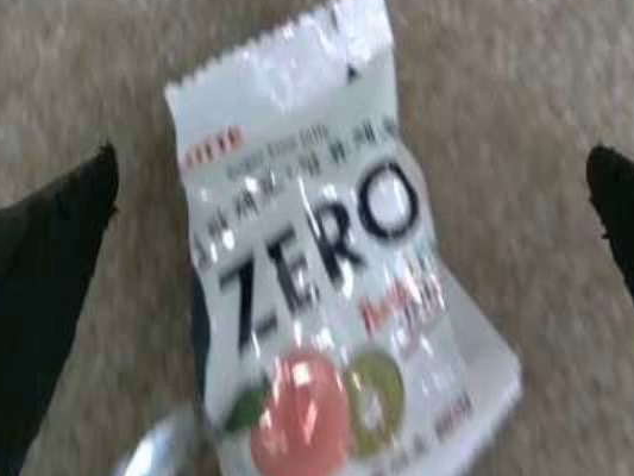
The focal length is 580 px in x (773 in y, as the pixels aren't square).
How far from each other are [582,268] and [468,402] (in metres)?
0.042

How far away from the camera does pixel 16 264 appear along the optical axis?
82 millimetres

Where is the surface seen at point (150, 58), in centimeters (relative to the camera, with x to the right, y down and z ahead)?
(-3.7, -3.0, 12.7)

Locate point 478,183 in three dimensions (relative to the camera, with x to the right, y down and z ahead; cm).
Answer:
(3.7, -0.9, 13.2)

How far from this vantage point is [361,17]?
0.116 m

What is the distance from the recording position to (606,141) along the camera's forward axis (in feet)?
0.444

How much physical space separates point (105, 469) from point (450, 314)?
0.072 meters

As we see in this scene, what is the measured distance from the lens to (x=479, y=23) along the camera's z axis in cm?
13.6

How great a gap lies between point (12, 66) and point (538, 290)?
12.2 centimetres

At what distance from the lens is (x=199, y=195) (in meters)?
0.108

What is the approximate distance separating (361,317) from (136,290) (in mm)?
49

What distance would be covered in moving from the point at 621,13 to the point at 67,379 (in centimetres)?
14.2

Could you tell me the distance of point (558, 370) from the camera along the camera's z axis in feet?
0.421

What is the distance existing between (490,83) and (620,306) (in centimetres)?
4.7

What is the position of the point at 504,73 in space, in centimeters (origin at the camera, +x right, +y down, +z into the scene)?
(4.4, -2.9, 13.5)

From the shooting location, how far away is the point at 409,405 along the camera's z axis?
108mm

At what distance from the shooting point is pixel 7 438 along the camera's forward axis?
0.081m

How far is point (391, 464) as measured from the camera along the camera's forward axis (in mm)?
108
